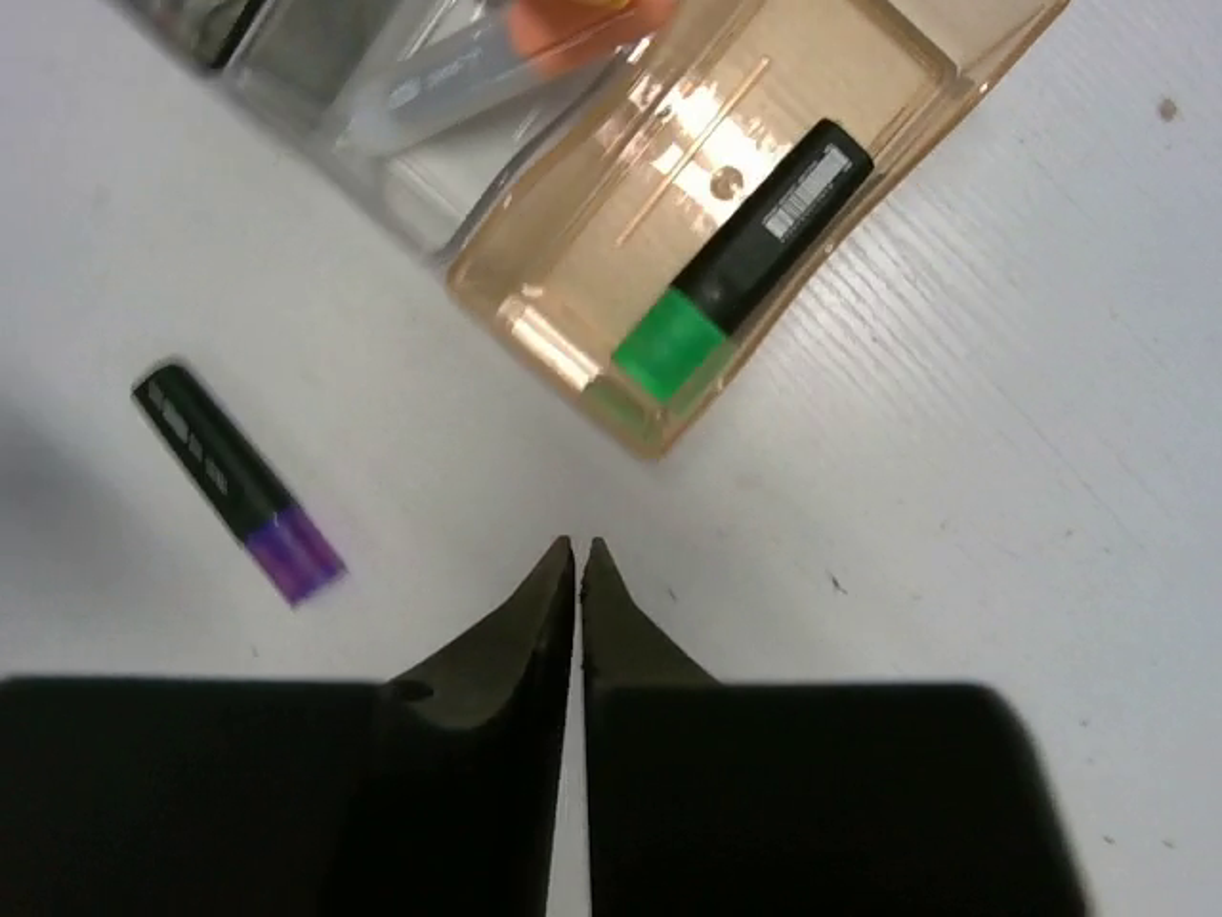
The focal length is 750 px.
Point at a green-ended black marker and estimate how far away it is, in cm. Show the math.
Position in the image: (749, 256)
Opposite edges: (638, 381), (852, 140)
Size in the image = sqrt((852 - 638)^2 + (381 - 140)^2) = 322 px
True size: about 10.2 cm
Depth = focal length * true size / size in the image = 750 * 10.2 / 322 = 23.8 cm
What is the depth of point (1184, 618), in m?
0.269
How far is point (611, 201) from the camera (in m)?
0.259
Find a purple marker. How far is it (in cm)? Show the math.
Position in the image: (222, 463)
Opposite edges: (152, 373), (320, 589)
Size in the image = sqrt((320 - 152)^2 + (589 - 373)^2) = 274 px
True size: about 10.4 cm
Depth = focal length * true size / size in the image = 750 * 10.4 / 274 = 28.5 cm
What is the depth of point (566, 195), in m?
0.260
